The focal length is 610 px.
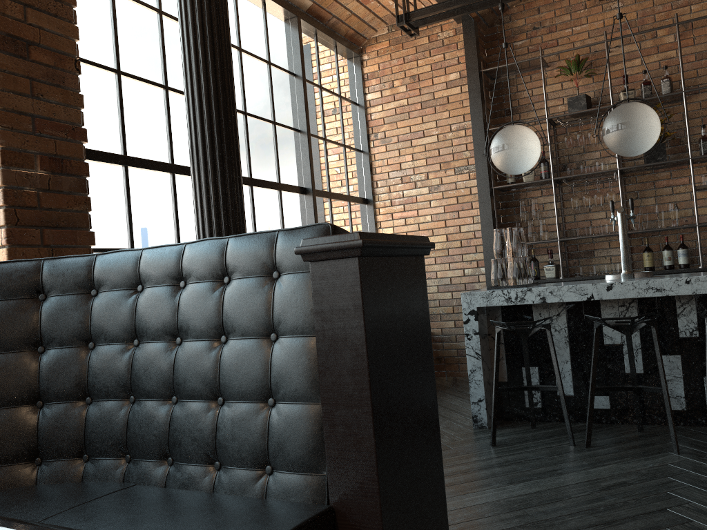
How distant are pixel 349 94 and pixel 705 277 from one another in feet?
13.3

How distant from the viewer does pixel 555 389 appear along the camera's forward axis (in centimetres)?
365

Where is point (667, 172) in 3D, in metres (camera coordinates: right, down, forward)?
(2.85, -0.84, 5.57)

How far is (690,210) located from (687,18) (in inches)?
67.6

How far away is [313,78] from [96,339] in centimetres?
429

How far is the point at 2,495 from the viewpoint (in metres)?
1.78

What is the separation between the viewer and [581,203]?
5783 mm

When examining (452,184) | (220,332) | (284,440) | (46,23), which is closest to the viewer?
(284,440)

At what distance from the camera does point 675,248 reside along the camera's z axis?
18.2 feet

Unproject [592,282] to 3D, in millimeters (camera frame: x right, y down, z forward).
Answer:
(1512, 111, 3870)

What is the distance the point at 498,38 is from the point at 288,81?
2.36 m

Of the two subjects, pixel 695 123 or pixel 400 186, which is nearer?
pixel 695 123

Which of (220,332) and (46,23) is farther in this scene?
(46,23)

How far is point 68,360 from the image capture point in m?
1.96

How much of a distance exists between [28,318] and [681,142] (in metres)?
5.48

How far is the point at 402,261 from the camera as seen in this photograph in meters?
1.68

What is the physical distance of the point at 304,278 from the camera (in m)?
1.66

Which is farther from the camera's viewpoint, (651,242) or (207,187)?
(651,242)

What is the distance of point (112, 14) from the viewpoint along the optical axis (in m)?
3.67

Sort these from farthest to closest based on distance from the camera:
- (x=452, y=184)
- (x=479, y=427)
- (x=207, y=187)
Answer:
(x=452, y=184), (x=479, y=427), (x=207, y=187)

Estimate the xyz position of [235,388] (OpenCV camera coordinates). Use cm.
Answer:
(-33, 34, 169)

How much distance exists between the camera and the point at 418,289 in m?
1.77

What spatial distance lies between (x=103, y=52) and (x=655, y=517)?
3.68 metres
